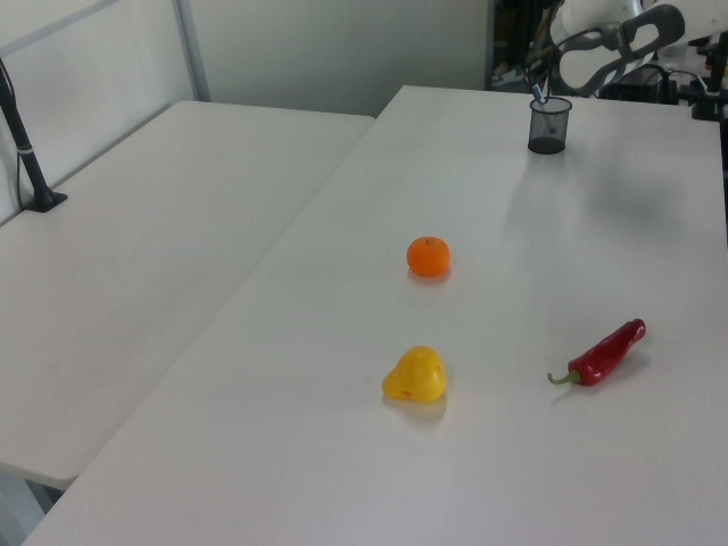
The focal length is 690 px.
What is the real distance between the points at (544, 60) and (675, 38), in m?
0.373
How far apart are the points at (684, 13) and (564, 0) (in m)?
0.347
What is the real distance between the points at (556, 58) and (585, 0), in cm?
16.3
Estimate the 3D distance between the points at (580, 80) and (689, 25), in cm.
20.7
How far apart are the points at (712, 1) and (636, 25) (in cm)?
11.5
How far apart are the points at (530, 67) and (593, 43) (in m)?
0.260
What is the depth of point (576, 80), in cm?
121.3
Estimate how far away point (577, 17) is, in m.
1.256
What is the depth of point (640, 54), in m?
1.102
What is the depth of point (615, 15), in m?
1.209
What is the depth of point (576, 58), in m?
1.194
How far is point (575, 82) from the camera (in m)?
1.218
